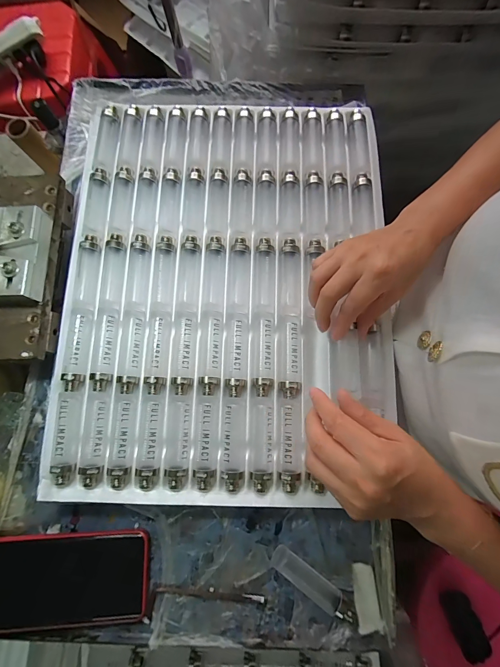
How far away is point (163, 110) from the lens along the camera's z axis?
369mm

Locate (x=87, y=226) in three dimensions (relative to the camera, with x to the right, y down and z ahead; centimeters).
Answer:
(-17.7, -11.7, 33.3)

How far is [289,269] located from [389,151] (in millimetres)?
341

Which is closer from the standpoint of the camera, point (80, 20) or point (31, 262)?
point (31, 262)

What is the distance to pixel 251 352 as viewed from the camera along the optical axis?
31.2 cm

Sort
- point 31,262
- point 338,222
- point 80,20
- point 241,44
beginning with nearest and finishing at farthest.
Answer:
1. point 31,262
2. point 338,222
3. point 241,44
4. point 80,20

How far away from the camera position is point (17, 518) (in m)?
0.306

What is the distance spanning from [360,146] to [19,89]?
769mm

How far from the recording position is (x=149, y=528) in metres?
0.308

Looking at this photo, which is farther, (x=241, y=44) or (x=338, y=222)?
(x=241, y=44)

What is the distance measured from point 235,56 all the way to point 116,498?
0.602m

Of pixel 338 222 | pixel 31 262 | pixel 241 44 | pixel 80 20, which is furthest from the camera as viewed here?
pixel 80 20

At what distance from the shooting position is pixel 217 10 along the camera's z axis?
0.451m

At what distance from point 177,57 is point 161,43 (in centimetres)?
15.3

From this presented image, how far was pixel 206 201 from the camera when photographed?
345 millimetres

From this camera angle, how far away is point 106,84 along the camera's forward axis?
1.332ft

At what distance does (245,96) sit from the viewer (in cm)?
40.1

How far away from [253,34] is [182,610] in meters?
0.703

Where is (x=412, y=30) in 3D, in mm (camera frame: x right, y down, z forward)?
(226, -423, 426)

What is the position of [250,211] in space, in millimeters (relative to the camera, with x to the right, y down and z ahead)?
(0, -139, 347)

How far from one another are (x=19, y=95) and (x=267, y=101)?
0.624 meters

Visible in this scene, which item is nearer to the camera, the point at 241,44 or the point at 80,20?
the point at 241,44

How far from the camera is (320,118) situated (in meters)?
0.359
